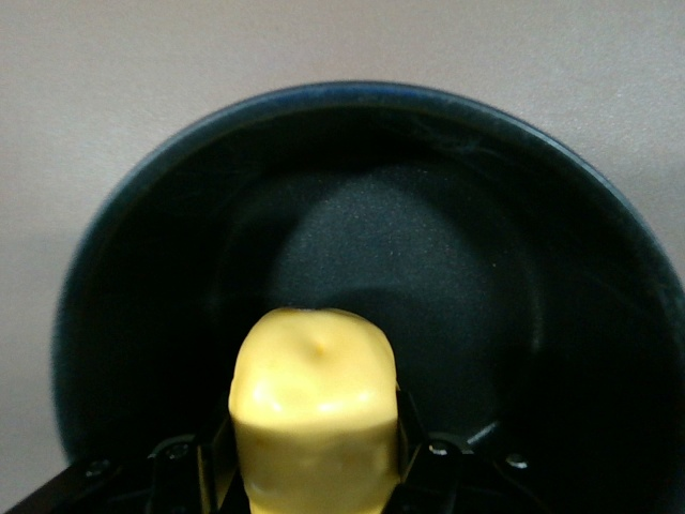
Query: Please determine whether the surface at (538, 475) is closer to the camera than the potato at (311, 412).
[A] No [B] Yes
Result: B
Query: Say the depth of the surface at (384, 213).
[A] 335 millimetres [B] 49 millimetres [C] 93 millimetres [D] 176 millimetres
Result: D
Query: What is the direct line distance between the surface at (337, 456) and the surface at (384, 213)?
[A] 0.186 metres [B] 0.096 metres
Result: B
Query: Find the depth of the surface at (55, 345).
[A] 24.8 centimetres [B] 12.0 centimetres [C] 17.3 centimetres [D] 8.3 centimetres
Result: B
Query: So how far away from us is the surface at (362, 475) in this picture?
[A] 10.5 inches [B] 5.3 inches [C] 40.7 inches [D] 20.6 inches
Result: B
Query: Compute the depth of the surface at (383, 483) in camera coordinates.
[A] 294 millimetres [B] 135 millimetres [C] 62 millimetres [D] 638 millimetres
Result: B
